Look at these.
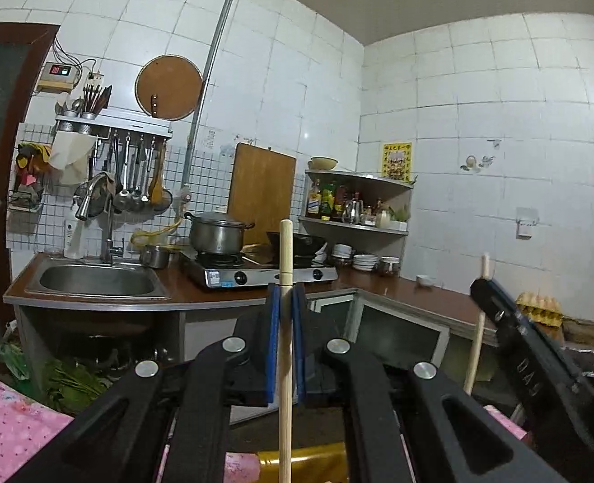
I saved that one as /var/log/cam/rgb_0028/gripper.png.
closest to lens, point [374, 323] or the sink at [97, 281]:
sink at [97, 281]
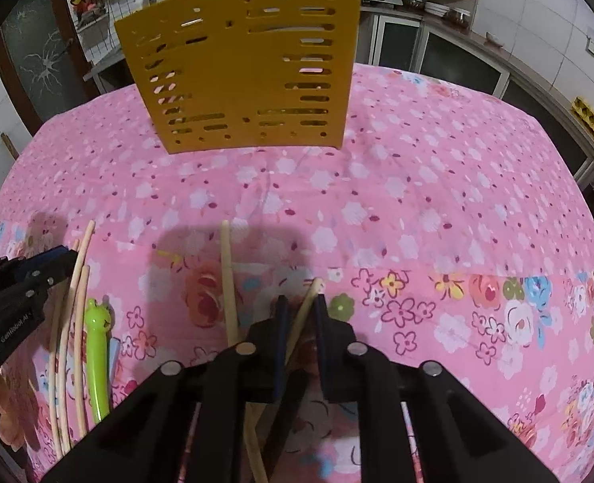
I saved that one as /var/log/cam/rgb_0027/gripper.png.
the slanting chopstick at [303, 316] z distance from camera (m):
0.12
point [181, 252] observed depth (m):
0.14
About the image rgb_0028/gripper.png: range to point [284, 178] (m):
1.72
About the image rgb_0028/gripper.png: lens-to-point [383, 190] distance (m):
1.86
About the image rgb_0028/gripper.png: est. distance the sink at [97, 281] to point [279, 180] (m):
1.19
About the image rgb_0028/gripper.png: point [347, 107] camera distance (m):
2.03
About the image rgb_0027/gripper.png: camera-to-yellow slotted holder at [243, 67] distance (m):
0.12
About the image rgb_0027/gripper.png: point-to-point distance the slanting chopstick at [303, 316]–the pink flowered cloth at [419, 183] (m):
0.12
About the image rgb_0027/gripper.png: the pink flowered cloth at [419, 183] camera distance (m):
0.16
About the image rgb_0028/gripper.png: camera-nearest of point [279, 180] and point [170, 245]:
point [170, 245]
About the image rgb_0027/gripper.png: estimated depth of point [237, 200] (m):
0.16
